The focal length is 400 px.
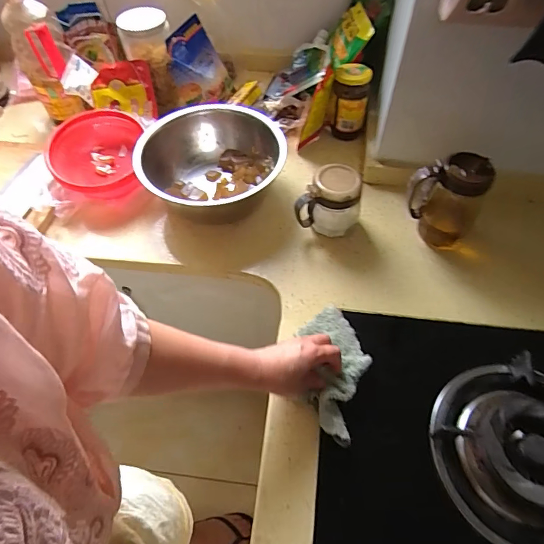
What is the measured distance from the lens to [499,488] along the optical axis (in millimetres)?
450

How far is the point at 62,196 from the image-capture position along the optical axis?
2.311 feet

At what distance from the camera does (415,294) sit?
23.14 inches

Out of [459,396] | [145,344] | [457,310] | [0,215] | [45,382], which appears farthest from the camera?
[457,310]

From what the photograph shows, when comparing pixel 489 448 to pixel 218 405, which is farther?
pixel 218 405

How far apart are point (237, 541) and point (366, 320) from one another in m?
0.65

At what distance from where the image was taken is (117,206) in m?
0.71

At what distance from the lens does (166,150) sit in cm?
71.6

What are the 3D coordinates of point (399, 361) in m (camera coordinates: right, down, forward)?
(0.285, 0.199, 0.889)

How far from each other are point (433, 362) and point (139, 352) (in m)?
0.68

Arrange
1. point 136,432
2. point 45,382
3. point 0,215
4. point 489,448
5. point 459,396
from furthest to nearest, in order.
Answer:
point 136,432 > point 459,396 > point 489,448 > point 0,215 > point 45,382

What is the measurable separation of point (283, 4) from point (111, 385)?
1.01m

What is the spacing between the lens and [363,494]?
78.8cm

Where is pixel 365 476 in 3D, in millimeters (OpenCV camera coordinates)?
(189, 415, 807)

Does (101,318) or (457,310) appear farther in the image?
(457,310)

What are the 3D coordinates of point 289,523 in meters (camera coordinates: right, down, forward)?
(0.020, 0.282, 0.447)

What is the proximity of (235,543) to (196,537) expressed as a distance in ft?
0.34

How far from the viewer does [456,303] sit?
1.868ft

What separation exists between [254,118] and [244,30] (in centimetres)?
28.7

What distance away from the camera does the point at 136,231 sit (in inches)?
27.58

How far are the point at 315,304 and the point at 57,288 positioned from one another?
0.39m

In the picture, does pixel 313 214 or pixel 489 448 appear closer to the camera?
pixel 489 448

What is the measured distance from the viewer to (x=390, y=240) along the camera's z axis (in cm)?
66.1
